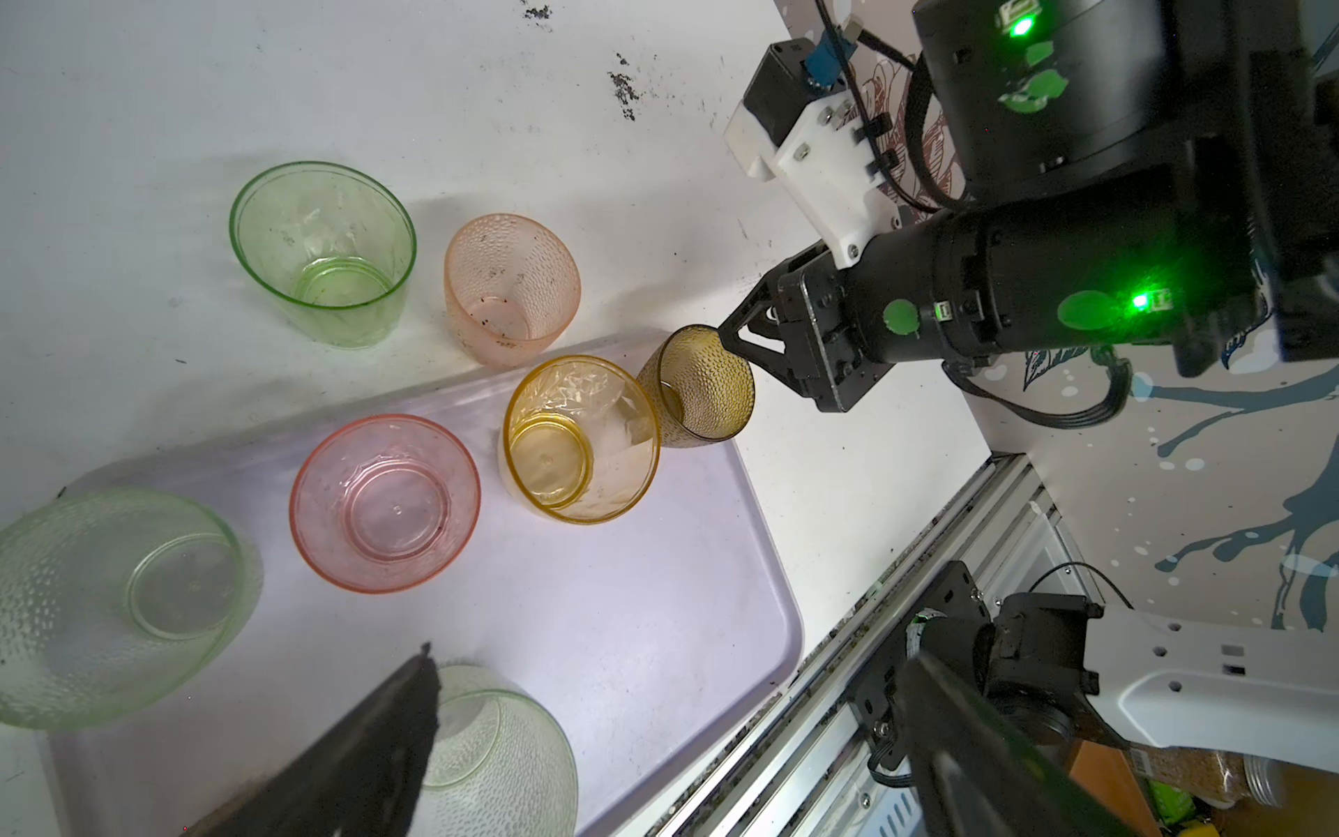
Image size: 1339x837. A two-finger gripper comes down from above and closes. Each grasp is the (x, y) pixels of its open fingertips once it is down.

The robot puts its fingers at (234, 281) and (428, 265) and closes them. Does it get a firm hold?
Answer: Yes

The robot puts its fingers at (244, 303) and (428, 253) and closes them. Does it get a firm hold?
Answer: Yes

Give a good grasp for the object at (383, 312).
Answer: [[229, 278], [430, 259]]

